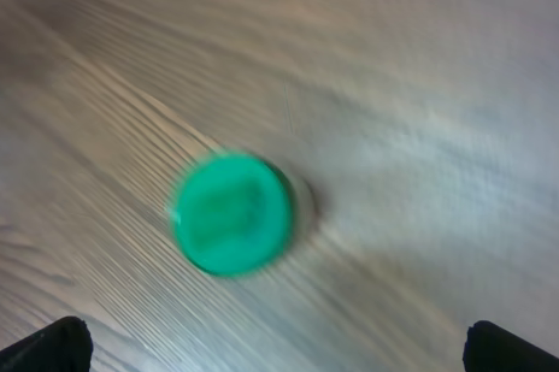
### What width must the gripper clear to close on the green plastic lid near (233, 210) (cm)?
roughly 6.6 centimetres

